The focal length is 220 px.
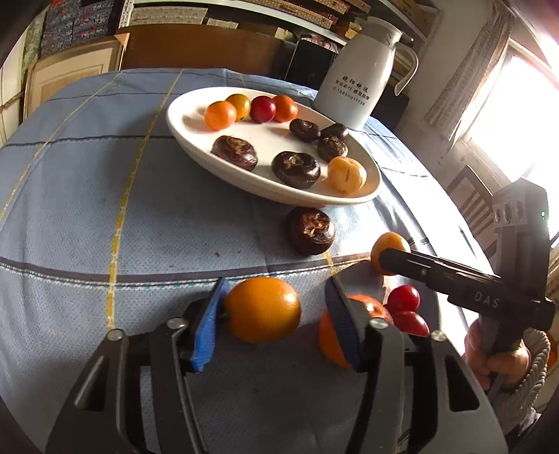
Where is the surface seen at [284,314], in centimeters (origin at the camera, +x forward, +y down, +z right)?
(9.8, 4.1, 0.4)

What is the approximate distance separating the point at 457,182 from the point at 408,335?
2.889 feet

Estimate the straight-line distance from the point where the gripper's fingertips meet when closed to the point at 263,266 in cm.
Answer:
1.9

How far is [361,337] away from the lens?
2.70 inches

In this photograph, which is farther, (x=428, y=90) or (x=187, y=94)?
(x=428, y=90)

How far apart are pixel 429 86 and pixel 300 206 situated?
1.734 meters

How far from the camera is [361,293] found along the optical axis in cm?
15.7

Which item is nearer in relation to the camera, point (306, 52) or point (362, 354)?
point (362, 354)

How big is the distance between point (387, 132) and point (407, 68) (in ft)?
3.899

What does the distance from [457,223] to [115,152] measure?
1.969ft

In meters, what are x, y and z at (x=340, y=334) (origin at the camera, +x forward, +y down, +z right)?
(0.085, 0.047, 0.029)

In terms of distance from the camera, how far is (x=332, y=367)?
112 millimetres

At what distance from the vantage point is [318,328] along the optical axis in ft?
0.418

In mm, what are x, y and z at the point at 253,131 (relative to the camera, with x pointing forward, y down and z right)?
(247, -123, -29)

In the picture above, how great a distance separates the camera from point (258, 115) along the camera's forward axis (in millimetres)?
252

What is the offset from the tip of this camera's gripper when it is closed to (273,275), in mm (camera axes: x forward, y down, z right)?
(12, -4, -2)

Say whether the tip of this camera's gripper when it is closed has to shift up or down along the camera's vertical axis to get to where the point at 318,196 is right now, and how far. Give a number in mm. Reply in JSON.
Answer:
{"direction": "up", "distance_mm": 58}

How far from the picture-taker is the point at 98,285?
94 millimetres

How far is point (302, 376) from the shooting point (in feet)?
0.341

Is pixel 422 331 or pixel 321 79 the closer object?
pixel 422 331

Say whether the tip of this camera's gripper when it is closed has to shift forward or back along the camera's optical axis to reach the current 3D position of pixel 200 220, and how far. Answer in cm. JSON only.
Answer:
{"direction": "forward", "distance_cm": 2.0}

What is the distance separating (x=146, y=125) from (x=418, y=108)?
1.710 metres

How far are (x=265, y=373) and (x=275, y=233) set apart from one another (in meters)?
0.102

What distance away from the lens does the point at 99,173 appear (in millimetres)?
140

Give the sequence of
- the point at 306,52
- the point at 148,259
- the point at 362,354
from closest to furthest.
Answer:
1. the point at 362,354
2. the point at 148,259
3. the point at 306,52

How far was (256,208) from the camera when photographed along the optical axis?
17.6cm

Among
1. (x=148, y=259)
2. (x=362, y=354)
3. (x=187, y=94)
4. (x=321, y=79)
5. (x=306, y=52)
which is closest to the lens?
(x=362, y=354)
